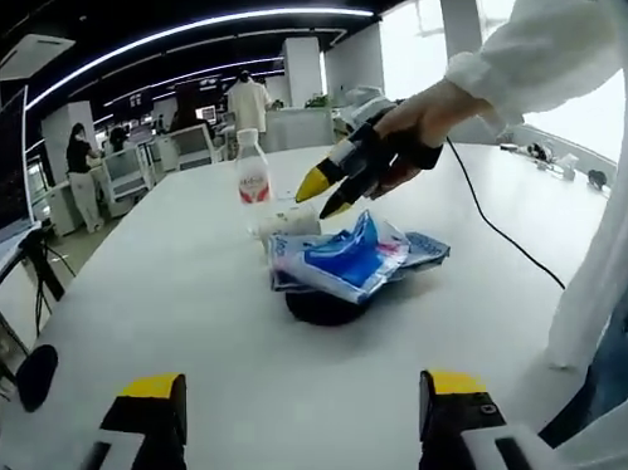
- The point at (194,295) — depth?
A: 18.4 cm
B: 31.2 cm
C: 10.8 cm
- B
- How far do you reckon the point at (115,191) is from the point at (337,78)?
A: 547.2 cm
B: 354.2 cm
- A
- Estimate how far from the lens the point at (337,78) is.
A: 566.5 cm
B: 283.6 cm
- A
